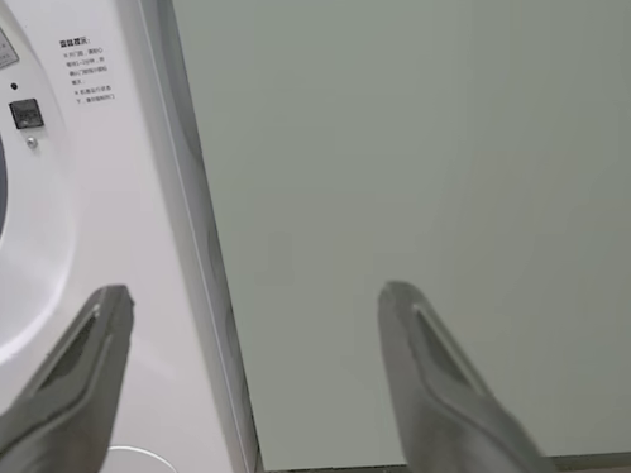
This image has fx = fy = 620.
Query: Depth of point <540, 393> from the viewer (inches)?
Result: 24.6 inches
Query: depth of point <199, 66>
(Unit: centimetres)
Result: 47.7 centimetres
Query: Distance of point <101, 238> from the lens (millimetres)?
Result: 526 millimetres
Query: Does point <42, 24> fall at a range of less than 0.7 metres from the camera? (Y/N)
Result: Y
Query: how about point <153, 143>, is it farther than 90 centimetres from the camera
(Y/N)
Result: N
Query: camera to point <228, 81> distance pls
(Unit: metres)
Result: 0.484 metres
